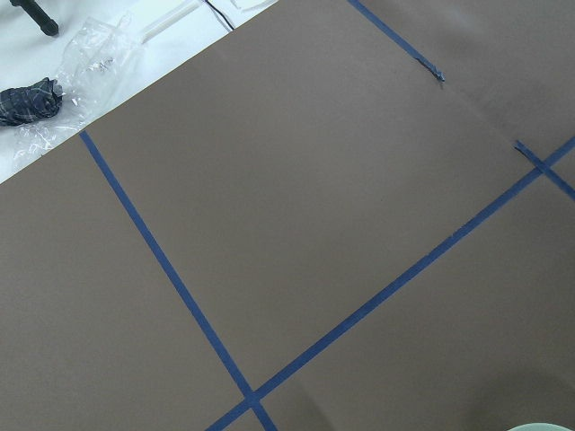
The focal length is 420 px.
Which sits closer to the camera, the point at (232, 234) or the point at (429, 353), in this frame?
point at (429, 353)
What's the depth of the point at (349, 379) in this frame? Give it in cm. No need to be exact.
41
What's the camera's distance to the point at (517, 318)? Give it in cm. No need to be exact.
41
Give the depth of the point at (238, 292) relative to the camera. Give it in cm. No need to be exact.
45
